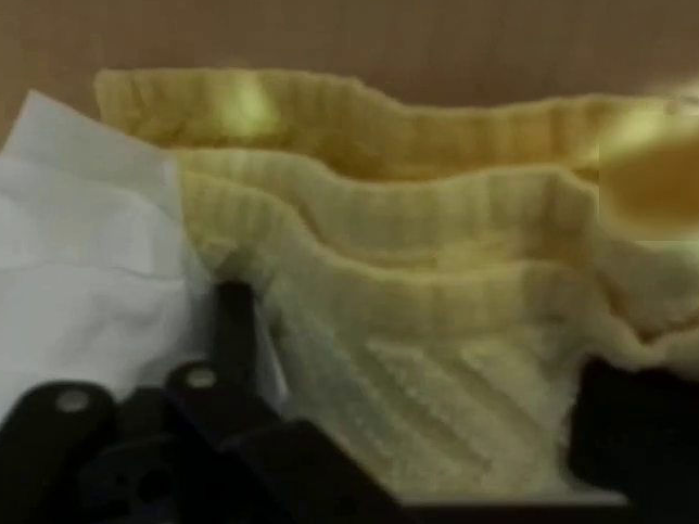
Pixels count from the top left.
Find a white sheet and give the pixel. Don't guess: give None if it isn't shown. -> [56, 238]
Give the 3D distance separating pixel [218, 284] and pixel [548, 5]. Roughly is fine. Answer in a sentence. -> The straight-line distance between pixel [218, 284] and pixel [548, 5] is 79 millimetres.
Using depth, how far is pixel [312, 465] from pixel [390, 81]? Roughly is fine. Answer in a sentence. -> The vector from pixel [312, 465] to pixel [390, 81] has a length of 82 millimetres.
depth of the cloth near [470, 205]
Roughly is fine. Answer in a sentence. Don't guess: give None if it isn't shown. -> Relative to the camera, the cloth near [470, 205] sits at a depth of 143 millimetres.
